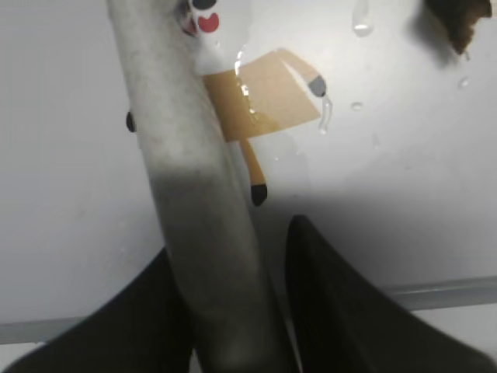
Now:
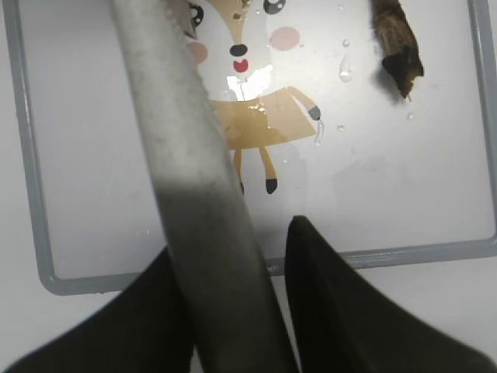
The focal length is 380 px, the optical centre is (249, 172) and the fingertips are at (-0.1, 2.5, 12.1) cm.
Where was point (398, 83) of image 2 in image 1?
[450, 30]
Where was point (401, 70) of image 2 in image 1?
[455, 7]
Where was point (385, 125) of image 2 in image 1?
[427, 100]
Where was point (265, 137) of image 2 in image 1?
[248, 126]
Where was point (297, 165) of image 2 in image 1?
[293, 164]
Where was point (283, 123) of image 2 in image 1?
[273, 104]
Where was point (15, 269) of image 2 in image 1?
out of view
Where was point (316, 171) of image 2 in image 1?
[322, 171]
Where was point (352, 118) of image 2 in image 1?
[375, 90]
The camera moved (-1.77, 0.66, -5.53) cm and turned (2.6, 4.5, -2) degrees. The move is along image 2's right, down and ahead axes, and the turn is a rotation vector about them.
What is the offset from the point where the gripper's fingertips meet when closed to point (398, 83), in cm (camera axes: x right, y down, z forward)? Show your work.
Same point in image 1: (450, 30)
Lens distortion: small
Corrected for the turn = (450, 30) rotated by (-2.6, -4.5, 2) degrees = (415, 60)
Shift in y = 60 − 83 = -23 px
Pixels from centre = 60 − 172 = -112 px
Depth = (focal length × move down − pixels from centre × move ahead) ÷ shift = (380 × 0.66 − (-112) × (-5.53)) ÷ (-23) = (250.8 − 619.36) ÷ (-23) = -368.56 ÷ (-23) = 16.0 cm
Right of the camera = (x − centre x) × depth ÷ focal length = (398 − 249) × 16.0 ÷ 380 = 6.3 cm
Down from the camera = (y − centre y) × depth ÷ focal length = (83 − 172) × 16.0 ÷ 380 = -3.7 cm
Offset = (right, down, depth) − fingertips = (6.3, -3.7, 16.0) − (-0.1, 2.5, 12.1) = (6.4, -6.2, 3.9) cm
Between the fingers? no
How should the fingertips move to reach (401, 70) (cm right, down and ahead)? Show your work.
Same point in image 1: (455, 7)
Lens distortion: small
Corrected for the turn = (455, 7) rotated by (-2.6, -4.5, 2) degrees = (420, 39)
Shift in y = 39 − 70 = -31 px
Pixels from centre = 39 − 172 = -133 px
Depth = (focal length × move down − pixels from centre × move ahead) ÷ shift = (380 × 0.66 − (-133) × (-5.53)) ÷ (-31) = (250.8 − 735.49) ÷ (-31) = -484.69 ÷ (-31) = 15.6 cm
Right of the camera = (x − centre x) × depth ÷ focal length = (401 − 249) × 15.6 ÷ 380 = 6.2 cm
Down from the camera = (y − centre y) × depth ÷ focal length = (70 − 172) × 15.6 ÷ 380 = -4.2 cm
Offset = (right, down, depth) − fingertips = (6.2, -4.2, 15.6) − (-0.1, 2.5, 12.1) = (6.3, -6.7, 3.5) cm
Between the fingers? no
